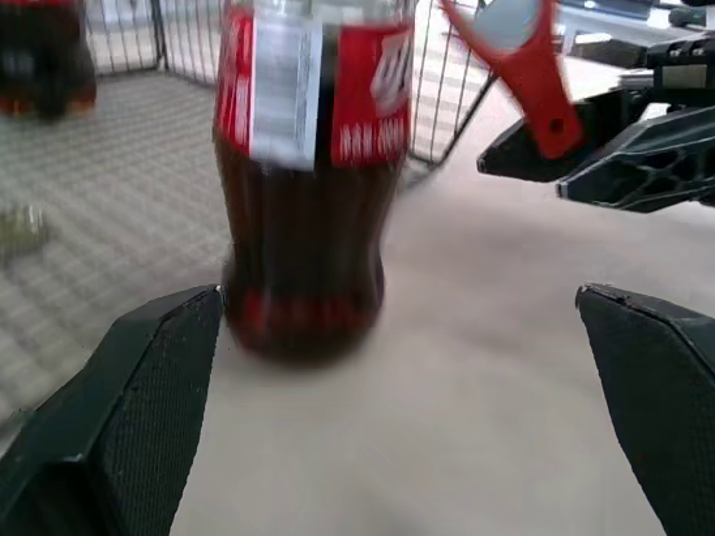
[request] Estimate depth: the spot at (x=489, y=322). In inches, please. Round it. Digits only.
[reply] 8
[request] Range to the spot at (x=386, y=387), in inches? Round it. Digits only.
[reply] 6
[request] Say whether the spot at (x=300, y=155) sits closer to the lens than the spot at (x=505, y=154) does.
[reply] Yes.
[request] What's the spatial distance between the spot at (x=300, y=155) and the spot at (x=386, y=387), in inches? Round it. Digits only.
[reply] 3
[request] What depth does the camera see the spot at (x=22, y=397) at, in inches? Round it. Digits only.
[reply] 6
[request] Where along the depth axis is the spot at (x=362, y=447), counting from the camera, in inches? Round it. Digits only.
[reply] 6
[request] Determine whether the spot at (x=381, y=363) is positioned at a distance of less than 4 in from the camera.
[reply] No.
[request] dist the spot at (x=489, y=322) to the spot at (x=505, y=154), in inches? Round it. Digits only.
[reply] 3
